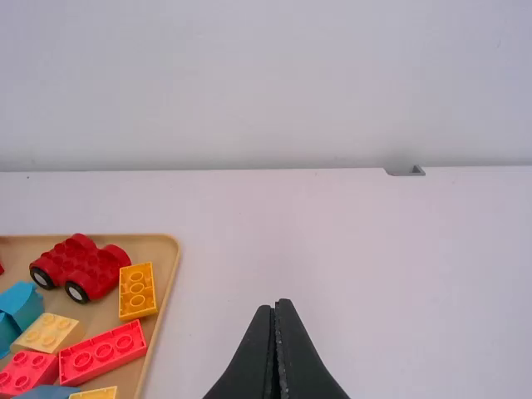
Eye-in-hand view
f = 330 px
Q1. Suppose you drive the end effector forward by 20 cm. Would you still come up short of the long red brick located at (103, 352)?
A1. no

Q2. Tool tip moves 7 cm along its heading. Still short of the pale yellow brick located at (47, 332) afterwards?
A2. yes

Q3. how much sideways and how much vertical for the gripper to target the long red brick located at (103, 352)
A3. left by 14.2 cm and down by 15.7 cm

Q4. From the jaws, how far left or right is the pale yellow brick located at (47, 332)?
A4. left by 19.3 cm

Q5. How far above or below the gripper's pointing line does the pale yellow brick located at (47, 332) sit in the in-hand camera?
A5. down by 14.7 cm

